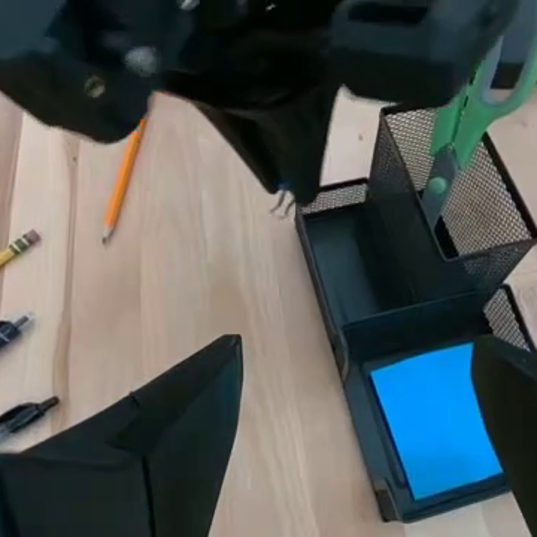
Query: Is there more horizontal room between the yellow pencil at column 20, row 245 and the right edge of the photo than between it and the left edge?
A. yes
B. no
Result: A
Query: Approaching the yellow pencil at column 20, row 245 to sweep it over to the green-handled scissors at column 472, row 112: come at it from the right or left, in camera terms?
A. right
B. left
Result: B
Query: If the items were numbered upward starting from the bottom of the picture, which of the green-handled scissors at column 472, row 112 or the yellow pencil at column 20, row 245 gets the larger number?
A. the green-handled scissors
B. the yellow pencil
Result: A
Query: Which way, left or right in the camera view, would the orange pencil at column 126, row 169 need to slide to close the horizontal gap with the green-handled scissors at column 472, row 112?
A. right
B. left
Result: A
